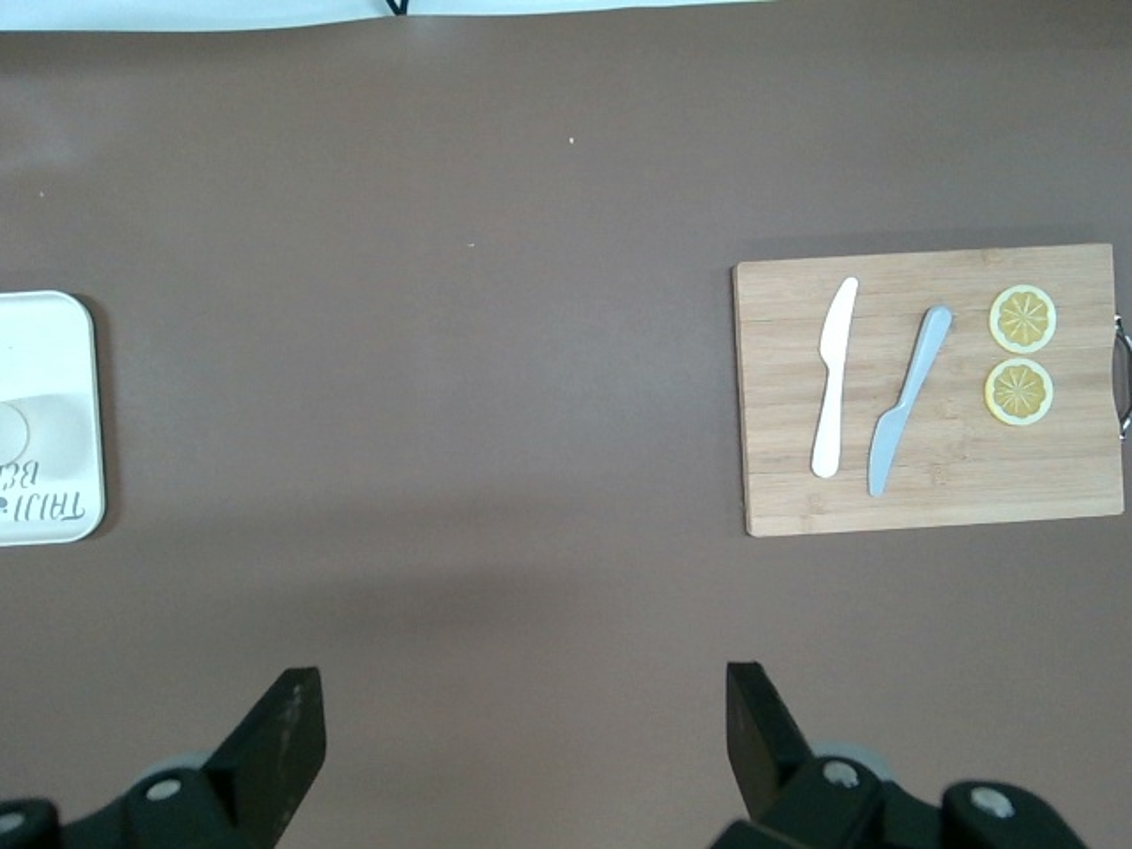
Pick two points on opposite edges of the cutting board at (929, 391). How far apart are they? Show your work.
Actual size ≈ 23.4 cm
Opposite edges: (922, 254), (936, 524)
Apparent size = √((936 − 922)² + (524 − 254)²) = 270 px
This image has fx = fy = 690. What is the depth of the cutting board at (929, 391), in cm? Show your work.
Depth = focal length × actual size / apparent size = 690 × 23.4 / 270 = 59.8 cm
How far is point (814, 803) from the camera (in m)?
0.097
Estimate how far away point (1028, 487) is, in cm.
58.9
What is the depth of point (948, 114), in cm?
59.5
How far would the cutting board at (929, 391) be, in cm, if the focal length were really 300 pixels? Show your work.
Depth = focal length × actual size / apparent size = 300 × 23.4 / 270 = 26.0 cm
